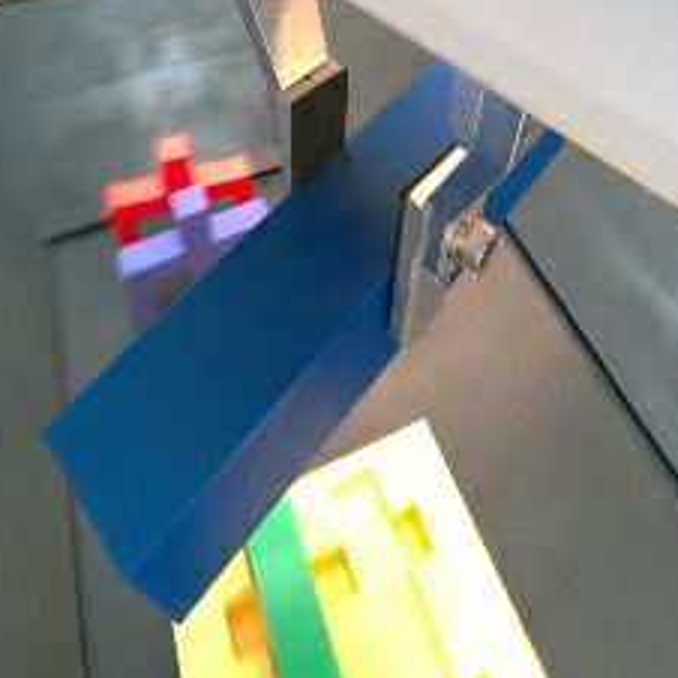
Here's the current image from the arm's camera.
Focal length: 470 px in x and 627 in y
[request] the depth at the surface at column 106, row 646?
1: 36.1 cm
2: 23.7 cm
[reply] 1
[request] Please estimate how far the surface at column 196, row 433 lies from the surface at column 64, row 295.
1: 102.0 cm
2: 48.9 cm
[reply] 2
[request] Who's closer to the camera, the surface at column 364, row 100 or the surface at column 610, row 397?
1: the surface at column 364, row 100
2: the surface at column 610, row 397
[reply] 2
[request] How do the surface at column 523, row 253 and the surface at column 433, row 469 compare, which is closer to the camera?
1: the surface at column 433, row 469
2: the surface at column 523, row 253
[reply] 1
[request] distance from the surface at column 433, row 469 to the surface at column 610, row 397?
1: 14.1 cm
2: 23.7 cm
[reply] 2
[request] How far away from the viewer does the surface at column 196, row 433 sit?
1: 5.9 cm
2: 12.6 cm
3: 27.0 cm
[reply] 2
